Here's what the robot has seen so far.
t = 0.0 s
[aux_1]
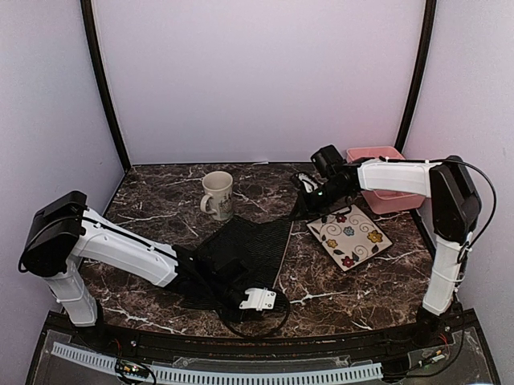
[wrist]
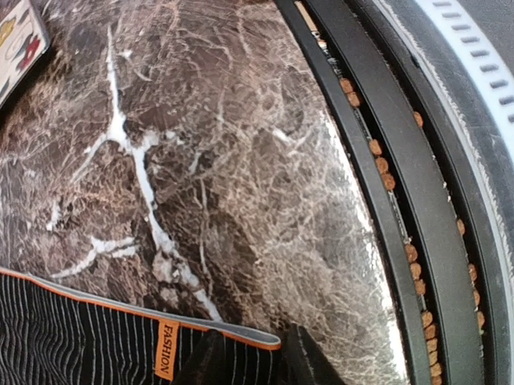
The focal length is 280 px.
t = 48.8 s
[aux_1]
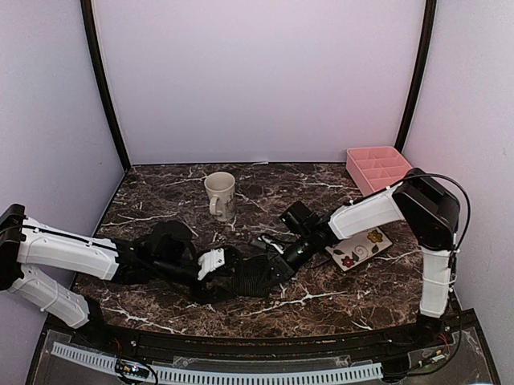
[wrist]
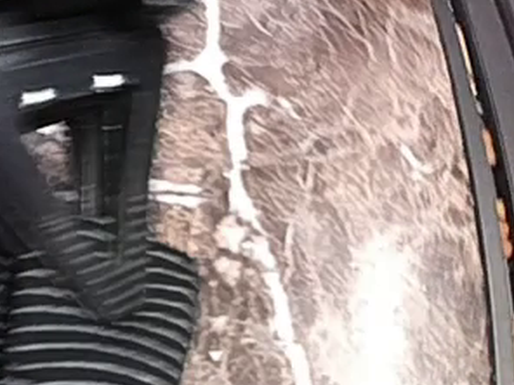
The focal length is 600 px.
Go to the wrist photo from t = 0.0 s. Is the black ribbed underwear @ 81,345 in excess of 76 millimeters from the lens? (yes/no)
yes
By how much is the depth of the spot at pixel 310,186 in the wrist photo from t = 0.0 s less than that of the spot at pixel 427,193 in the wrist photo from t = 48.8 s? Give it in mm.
116
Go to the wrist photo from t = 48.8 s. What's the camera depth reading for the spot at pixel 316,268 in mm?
211
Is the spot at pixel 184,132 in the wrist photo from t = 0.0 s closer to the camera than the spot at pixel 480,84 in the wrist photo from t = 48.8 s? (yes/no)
yes
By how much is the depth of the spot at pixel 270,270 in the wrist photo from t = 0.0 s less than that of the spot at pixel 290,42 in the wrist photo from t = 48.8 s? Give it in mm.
157
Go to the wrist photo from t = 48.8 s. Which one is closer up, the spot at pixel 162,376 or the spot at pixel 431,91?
spot at pixel 162,376
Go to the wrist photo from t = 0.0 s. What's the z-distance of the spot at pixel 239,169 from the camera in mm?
125
